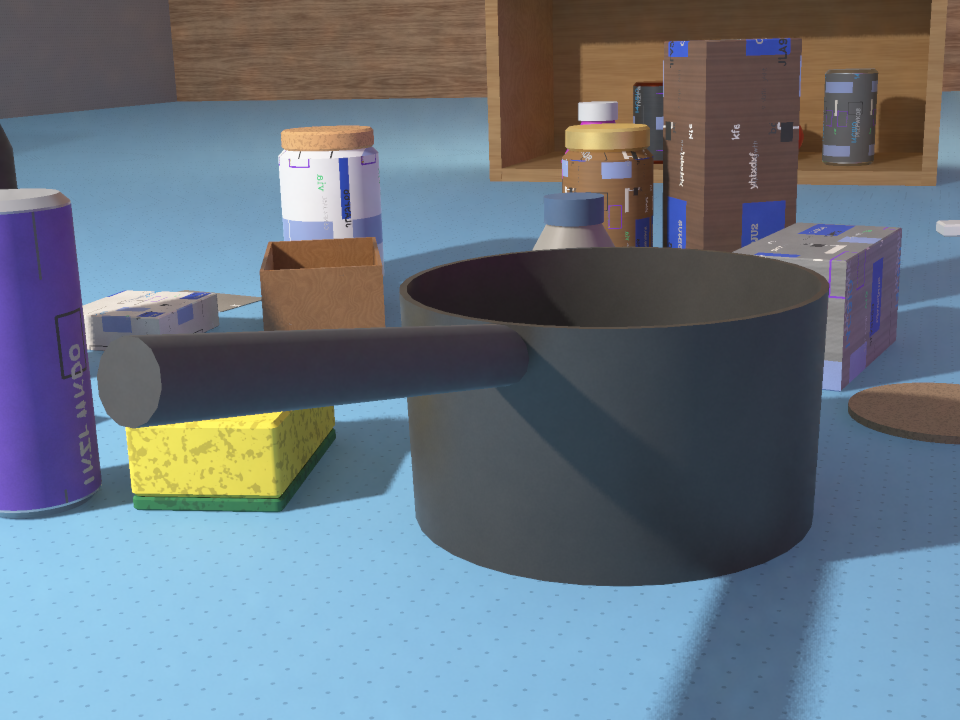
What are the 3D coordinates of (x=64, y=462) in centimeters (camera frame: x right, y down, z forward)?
(-17.5, 4.3, 52.6)

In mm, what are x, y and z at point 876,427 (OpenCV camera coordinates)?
(193, 33, 608)

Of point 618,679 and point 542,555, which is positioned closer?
point 618,679

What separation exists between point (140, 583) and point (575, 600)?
160mm

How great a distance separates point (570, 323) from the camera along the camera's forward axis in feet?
1.93

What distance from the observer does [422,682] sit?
0.38 m

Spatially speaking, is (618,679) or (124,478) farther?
(124,478)

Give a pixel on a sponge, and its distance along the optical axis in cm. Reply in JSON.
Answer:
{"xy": [228, 461], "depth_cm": 52.1}

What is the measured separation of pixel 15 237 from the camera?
19.55 inches

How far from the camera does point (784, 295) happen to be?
0.53 m

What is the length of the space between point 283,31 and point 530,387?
4240mm

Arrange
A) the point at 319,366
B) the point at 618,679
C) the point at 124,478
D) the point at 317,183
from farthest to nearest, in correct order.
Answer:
the point at 317,183
the point at 124,478
the point at 618,679
the point at 319,366

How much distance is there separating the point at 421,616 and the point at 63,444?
0.19 metres

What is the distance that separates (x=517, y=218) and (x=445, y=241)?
0.541 ft

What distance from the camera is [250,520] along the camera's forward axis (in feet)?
1.70

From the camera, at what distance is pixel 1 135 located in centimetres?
70.1

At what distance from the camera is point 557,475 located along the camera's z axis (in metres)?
0.44

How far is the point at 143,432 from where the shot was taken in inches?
20.56

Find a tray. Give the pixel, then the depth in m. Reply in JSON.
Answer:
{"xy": [322, 287], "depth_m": 0.836}
